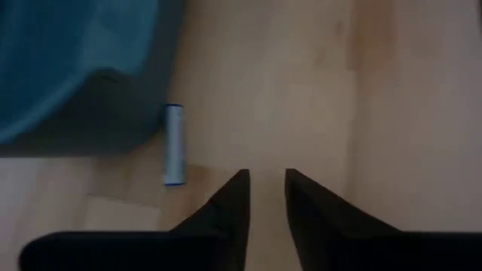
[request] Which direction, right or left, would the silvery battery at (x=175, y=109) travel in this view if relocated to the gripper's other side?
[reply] Right
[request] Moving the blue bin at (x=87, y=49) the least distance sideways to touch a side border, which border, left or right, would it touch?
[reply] Left
